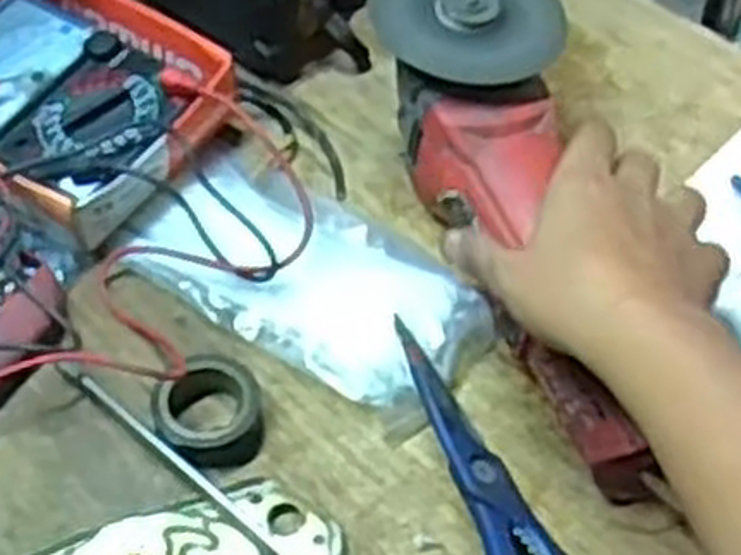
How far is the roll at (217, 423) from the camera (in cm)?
59.7
